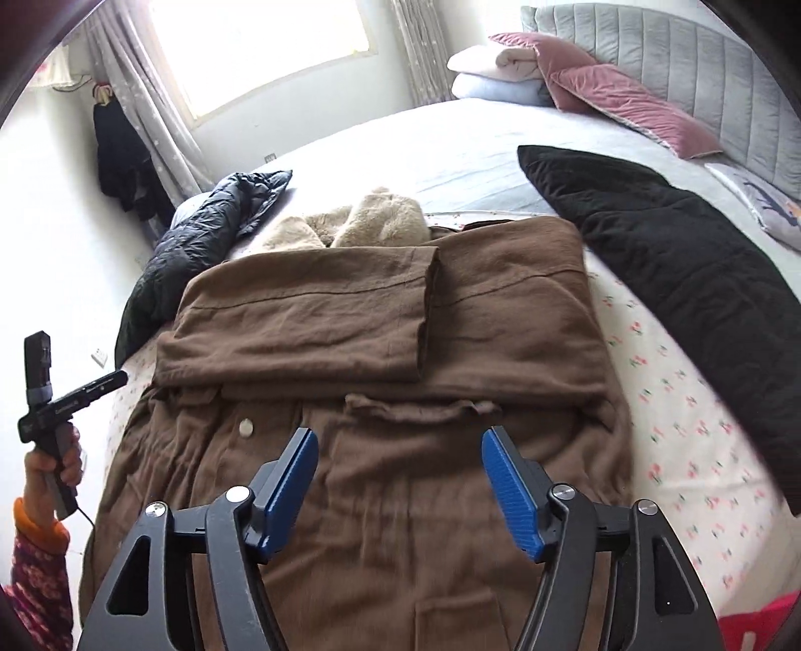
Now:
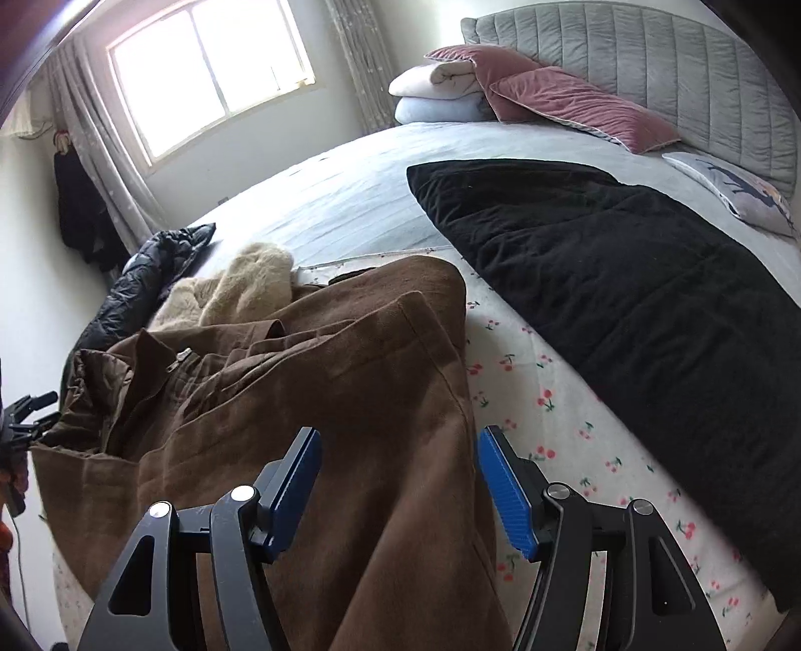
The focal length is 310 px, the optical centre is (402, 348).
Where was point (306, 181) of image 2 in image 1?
[382, 141]
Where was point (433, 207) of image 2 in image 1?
[543, 182]
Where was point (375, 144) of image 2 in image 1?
[443, 116]
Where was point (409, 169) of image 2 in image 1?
[520, 148]
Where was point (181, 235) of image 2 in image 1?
[257, 178]
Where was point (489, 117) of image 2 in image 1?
[547, 104]
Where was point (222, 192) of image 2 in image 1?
[268, 147]
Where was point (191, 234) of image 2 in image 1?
[267, 178]
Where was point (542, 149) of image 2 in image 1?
[604, 143]
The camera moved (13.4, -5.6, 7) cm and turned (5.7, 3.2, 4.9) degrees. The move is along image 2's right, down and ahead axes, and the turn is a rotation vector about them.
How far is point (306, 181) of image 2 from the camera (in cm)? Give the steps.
In image 1: (382, 141)
Lens distortion: too large to triangulate
Depth ≈ 84.2 cm
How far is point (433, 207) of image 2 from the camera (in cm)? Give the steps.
In image 1: (543, 182)
Lens distortion: too large to triangulate
Depth ≈ 35.7 cm
